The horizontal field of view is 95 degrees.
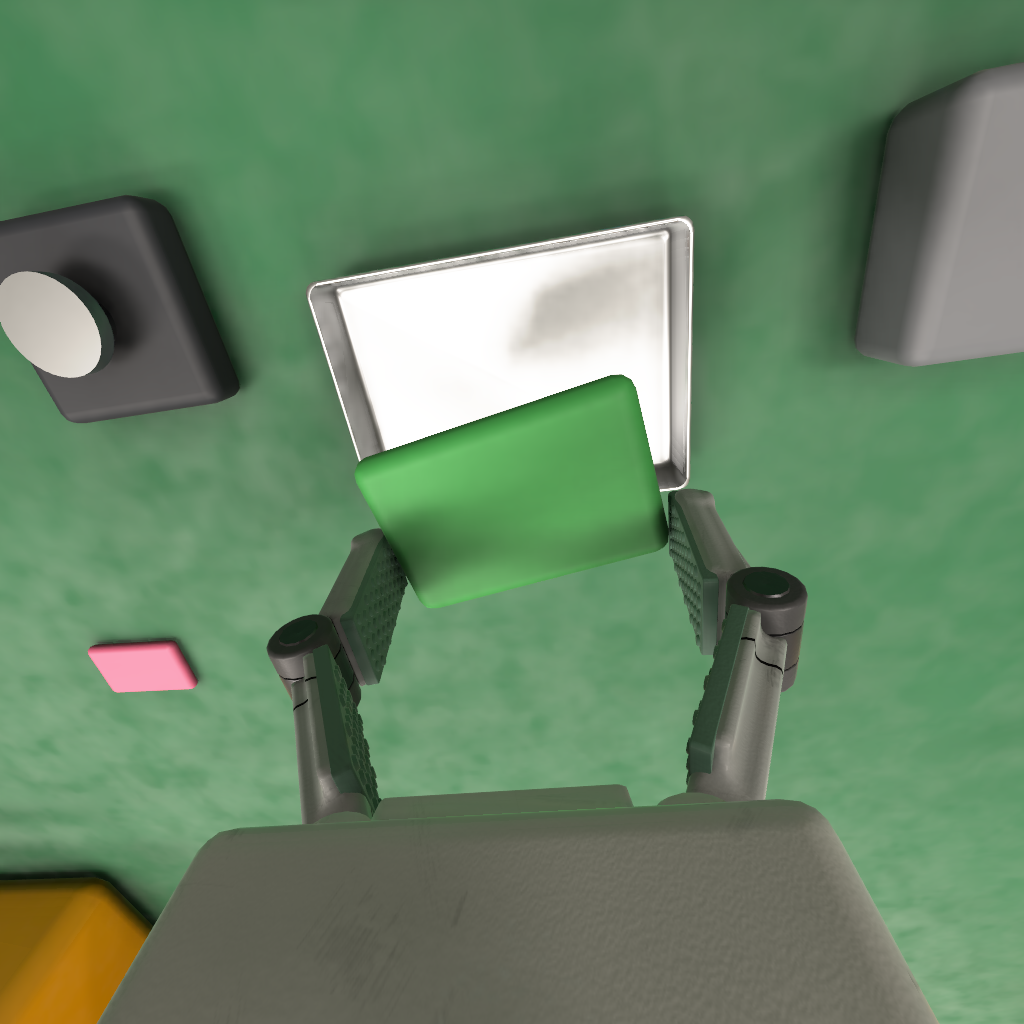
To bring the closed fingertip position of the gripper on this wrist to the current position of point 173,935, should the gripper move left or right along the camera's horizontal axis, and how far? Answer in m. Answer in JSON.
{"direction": "left", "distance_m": 0.042}

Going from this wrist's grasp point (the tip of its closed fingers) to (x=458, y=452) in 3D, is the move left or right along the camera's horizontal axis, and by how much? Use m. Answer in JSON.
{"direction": "left", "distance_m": 0.022}

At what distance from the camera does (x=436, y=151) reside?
27.1 cm

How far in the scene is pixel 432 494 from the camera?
145mm

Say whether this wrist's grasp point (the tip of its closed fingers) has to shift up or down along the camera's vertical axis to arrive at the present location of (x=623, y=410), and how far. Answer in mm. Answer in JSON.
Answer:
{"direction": "up", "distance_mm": 41}

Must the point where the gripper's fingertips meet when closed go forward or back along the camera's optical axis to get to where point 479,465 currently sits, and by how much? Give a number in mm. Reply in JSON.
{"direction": "back", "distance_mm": 18}

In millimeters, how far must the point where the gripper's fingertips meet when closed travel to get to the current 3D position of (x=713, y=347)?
235

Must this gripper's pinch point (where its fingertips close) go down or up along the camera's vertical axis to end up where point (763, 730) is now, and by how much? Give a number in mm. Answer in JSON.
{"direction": "down", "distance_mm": 25}

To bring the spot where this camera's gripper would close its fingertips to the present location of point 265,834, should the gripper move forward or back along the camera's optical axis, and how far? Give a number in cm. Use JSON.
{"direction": "back", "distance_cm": 9.9}

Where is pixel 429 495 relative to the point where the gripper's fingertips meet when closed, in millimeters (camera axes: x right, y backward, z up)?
(-31, 13, 18)

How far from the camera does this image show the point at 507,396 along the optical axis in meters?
0.330

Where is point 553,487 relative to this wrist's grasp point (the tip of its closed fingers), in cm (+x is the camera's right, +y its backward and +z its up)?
(0.7, 1.6, 2.0)

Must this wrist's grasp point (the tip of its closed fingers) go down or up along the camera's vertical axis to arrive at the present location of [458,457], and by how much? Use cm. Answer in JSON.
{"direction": "up", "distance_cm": 2.9}

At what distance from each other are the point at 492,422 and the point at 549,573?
54mm

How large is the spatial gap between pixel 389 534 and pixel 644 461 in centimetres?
8.3

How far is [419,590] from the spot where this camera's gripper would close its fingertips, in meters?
0.041

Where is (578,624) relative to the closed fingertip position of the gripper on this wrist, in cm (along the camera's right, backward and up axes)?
(5.4, -26.6, -8.9)

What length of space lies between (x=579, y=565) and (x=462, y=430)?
0.190ft

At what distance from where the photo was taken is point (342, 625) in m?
0.121

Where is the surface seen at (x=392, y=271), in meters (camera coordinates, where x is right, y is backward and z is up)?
(-0.067, -0.264, 0.136)
